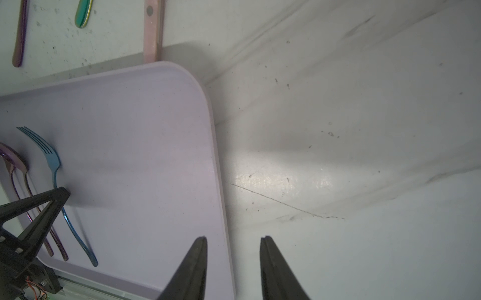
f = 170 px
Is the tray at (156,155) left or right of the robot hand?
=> Left!
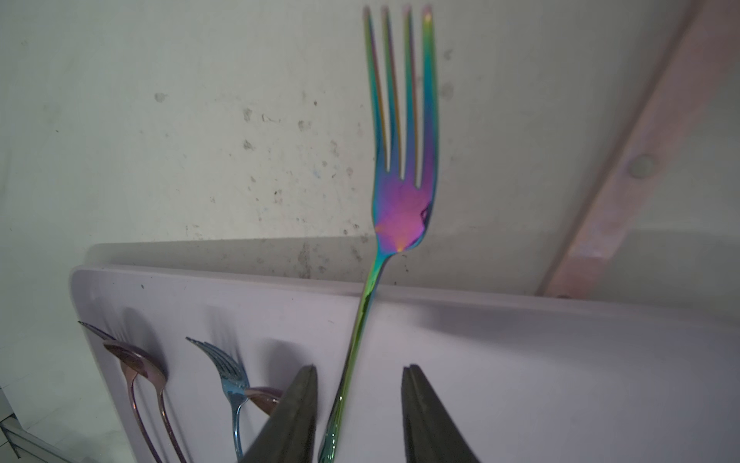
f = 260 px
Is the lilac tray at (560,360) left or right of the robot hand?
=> Right!
